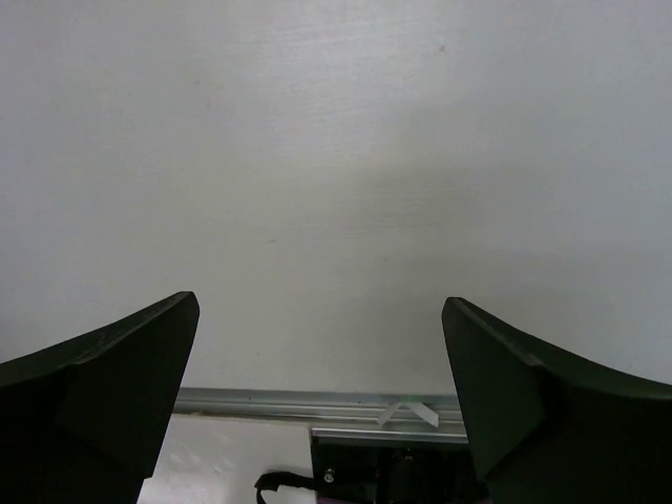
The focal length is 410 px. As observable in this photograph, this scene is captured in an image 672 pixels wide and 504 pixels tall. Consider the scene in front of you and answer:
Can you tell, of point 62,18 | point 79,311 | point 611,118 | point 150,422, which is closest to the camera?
point 150,422

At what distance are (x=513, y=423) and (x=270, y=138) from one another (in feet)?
1.02

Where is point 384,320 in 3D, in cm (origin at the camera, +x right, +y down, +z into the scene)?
(4.4, 5.7, 37.8)

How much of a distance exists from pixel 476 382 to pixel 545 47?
0.28 m

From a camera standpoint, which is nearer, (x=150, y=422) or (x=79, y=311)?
(x=150, y=422)

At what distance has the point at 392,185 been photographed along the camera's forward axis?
343 millimetres

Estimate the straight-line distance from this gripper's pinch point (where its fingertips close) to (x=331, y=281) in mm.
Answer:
228

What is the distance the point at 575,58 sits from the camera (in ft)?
0.97

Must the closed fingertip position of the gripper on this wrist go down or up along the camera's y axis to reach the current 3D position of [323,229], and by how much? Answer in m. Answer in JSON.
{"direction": "up", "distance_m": 0.042}

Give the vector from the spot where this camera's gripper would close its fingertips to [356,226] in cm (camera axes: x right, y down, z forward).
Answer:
(2.4, -4.4, 20.9)

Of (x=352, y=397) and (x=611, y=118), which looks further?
(x=352, y=397)

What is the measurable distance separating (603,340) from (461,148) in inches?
8.03

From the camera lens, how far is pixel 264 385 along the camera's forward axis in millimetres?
422

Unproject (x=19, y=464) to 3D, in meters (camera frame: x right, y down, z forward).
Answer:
(-0.053, 0.034, 0.068)

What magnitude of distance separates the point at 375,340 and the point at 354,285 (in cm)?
5.8

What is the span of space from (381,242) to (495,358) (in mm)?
260

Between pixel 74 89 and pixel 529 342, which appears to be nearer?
pixel 529 342

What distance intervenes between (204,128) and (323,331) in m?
0.21

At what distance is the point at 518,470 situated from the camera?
0.291ft

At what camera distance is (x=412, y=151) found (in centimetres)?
33.3

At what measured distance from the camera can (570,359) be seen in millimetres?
87

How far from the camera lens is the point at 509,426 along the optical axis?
9.3 centimetres

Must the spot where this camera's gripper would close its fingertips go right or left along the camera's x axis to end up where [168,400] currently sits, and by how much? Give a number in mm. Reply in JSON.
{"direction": "left", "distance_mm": 45}

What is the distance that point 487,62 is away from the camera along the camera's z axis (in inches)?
12.04

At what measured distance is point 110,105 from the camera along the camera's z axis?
0.37 metres

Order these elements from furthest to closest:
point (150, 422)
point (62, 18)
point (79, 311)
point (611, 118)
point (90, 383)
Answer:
point (79, 311) > point (62, 18) > point (611, 118) > point (150, 422) > point (90, 383)

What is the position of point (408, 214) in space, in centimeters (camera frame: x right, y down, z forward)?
(6.1, -3.7, 34.8)
